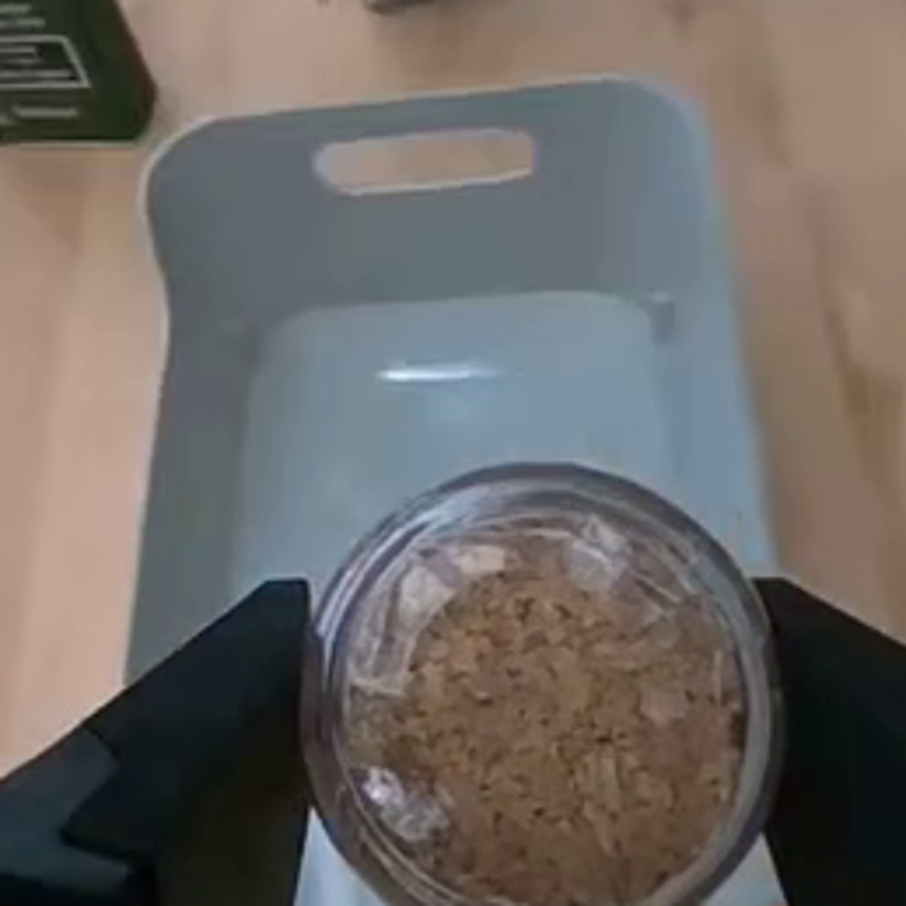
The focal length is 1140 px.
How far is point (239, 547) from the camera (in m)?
0.318
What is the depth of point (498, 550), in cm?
8.4
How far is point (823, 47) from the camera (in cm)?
37.3
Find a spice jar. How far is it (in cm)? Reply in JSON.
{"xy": [540, 690], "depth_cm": 8.2}
